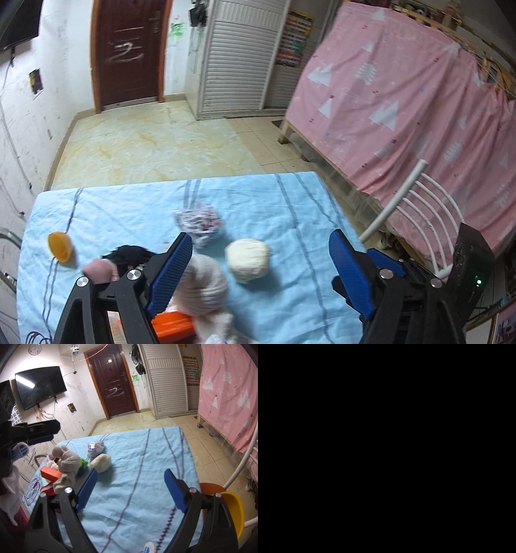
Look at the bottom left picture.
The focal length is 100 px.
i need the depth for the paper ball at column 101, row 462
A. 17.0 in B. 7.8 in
B
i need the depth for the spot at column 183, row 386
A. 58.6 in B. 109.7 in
A
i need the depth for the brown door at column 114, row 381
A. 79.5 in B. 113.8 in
A
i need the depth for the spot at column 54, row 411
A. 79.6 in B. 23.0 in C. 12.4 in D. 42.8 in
D
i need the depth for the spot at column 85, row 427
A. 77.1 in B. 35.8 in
A
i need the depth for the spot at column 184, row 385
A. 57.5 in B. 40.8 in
A
